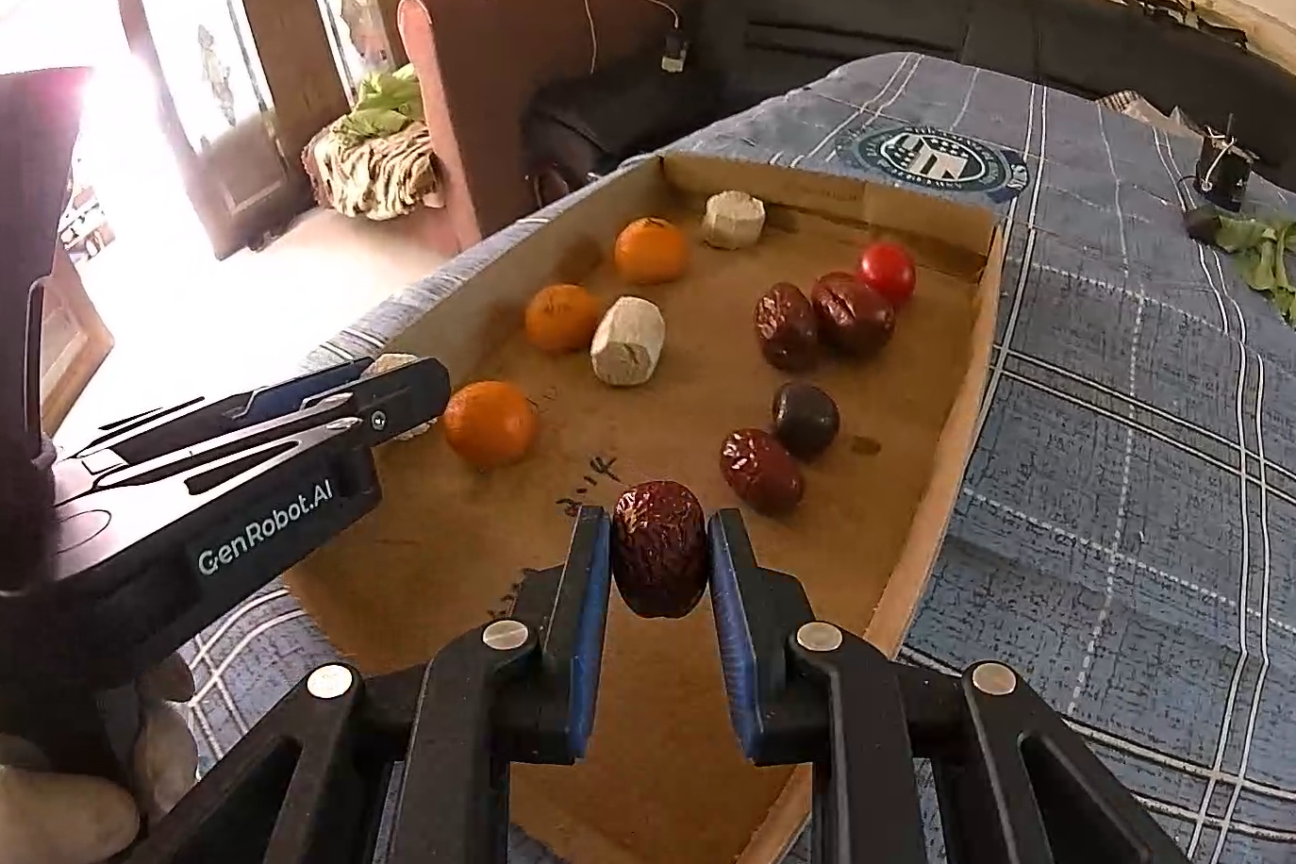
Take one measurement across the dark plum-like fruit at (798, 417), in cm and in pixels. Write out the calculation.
True size: about 2.5 cm
Endpoints: (774, 400), (834, 441)
Size in the image = sqrt((834 - 774)^2 + (441 - 400)^2) = 73 px
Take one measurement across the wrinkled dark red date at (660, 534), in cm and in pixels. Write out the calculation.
True size: about 3.0 cm
Endpoints: (660, 479), (660, 618)
Size in the image = 618 - 479 = 139 px
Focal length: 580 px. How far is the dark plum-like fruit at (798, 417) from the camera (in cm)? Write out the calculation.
Depth = focal length * true size / size in the image = 580 * 2.5 / 73 = 19.9 cm
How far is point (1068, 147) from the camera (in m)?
0.399
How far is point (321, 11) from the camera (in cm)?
232.4
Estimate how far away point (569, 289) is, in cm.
25.1
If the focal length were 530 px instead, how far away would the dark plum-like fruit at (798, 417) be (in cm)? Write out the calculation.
Depth = focal length * true size / size in the image = 530 * 2.5 / 73 = 18.2 cm
